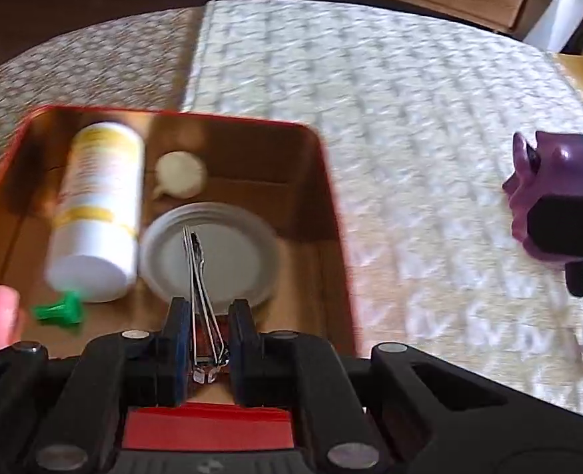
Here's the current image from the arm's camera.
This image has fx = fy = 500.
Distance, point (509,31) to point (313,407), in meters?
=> Approx. 1.919 m.
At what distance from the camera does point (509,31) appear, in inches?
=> Approx. 64.1 in.
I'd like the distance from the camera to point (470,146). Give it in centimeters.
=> Approx. 45.0 cm.
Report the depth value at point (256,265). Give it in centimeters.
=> Approx. 27.3 cm.
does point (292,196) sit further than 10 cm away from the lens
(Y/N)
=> Y.
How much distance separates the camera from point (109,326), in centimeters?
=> Approx. 25.7 cm.
